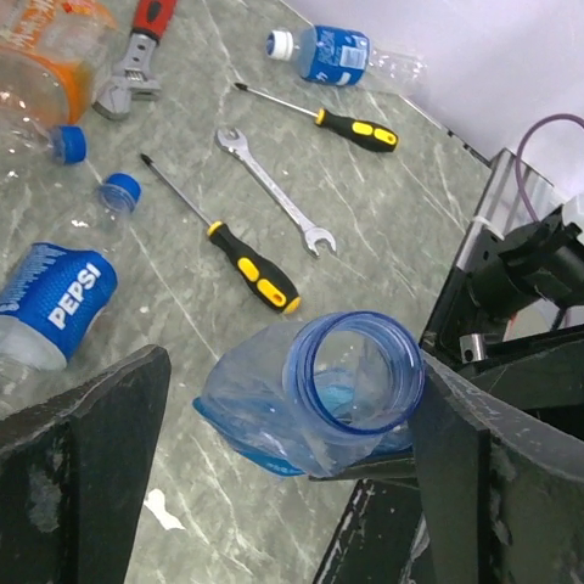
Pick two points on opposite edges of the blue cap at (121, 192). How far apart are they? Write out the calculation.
Actual size: about 3.0 cm
Endpoints: (102, 183), (137, 200)
Size in pixels = sqrt((137 - 102)^2 + (200 - 183)^2) = 39 px
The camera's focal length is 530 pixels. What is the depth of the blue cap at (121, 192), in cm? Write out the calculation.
Depth = focal length * actual size / size in pixels = 530 * 3.0 / 39 = 40.8 cm
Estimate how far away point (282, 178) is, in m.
0.551
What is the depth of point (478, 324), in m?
0.562
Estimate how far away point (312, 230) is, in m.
0.527
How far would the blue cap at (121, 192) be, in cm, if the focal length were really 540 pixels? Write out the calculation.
Depth = focal length * actual size / size in pixels = 540 * 3.0 / 39 = 41.5 cm
